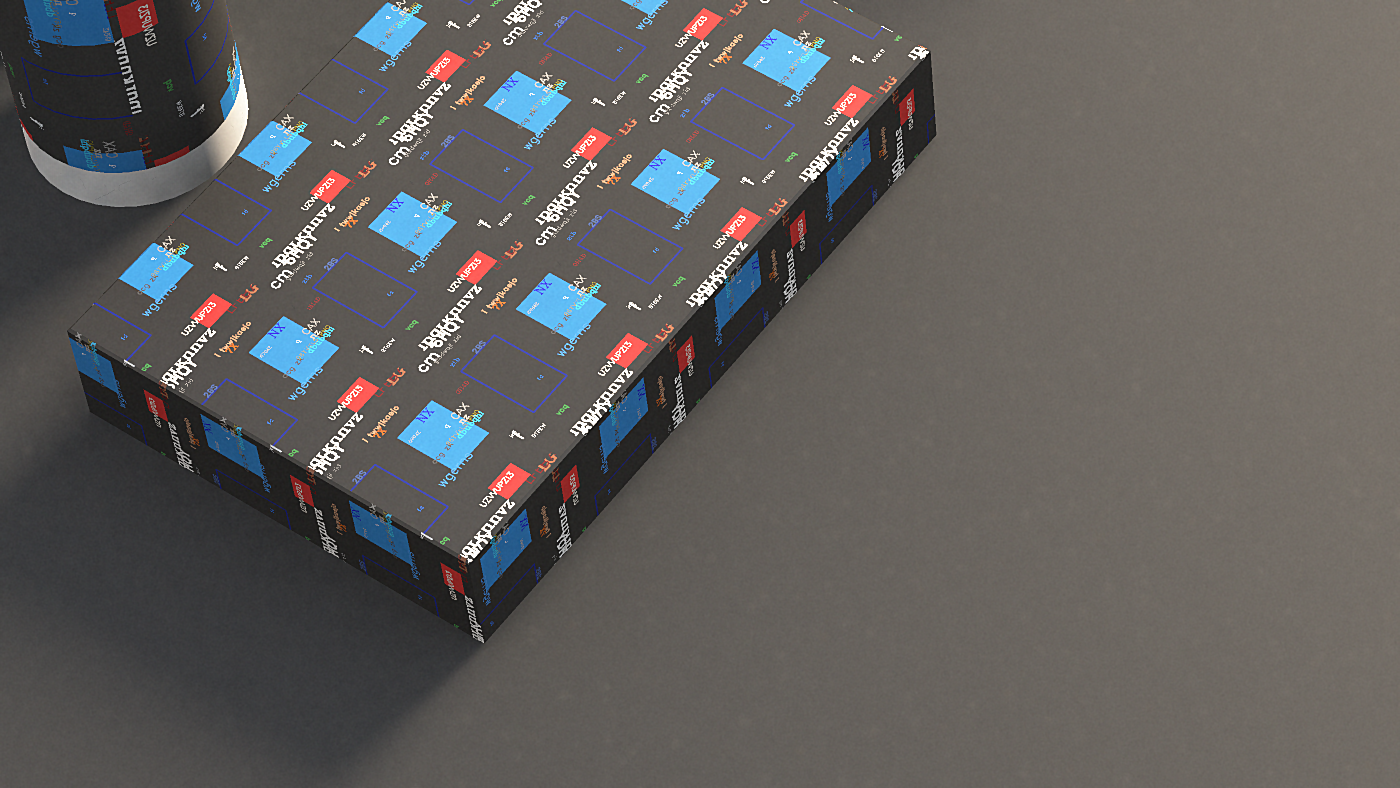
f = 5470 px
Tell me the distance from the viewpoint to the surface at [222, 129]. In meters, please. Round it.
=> approximately 1.5 metres
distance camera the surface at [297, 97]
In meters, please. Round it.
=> approximately 1.5 metres
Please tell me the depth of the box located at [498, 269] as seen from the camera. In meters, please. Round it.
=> approximately 1.4 metres
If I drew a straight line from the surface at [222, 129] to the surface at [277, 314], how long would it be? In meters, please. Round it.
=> approximately 0.1 metres
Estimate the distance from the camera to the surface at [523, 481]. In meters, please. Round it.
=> approximately 1.4 metres
